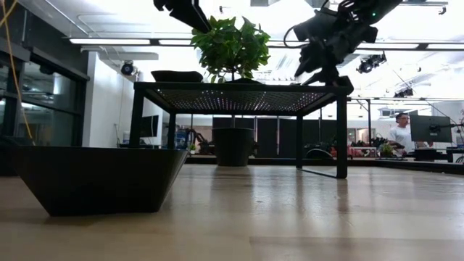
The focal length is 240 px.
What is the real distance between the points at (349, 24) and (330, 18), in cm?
4.6
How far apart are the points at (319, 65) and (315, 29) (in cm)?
11.3
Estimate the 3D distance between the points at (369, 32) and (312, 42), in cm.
14.3
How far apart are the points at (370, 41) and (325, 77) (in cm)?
15.3
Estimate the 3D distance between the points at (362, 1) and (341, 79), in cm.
16.4
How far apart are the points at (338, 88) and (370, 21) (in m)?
0.167
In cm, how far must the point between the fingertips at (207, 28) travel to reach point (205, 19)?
2.4
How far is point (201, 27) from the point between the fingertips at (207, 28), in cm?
2.5
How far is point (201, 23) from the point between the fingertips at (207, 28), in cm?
2.8
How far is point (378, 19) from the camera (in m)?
0.536
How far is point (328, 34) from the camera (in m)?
0.570
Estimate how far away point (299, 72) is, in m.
0.494
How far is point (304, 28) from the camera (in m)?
0.499
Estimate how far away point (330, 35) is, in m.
0.572
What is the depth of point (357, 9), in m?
0.510
